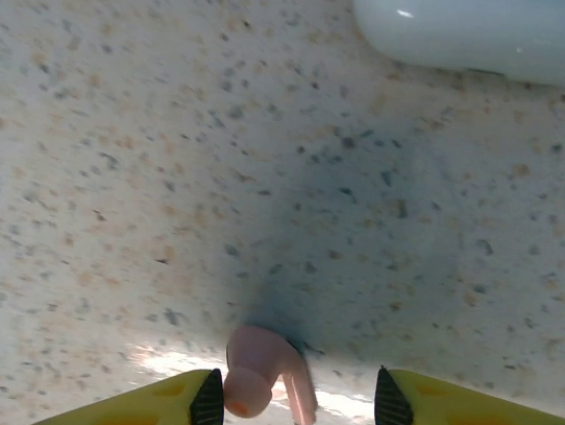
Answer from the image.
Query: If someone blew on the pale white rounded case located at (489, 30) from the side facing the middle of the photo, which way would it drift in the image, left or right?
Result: right
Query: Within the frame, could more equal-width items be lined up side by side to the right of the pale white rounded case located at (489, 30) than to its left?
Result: no
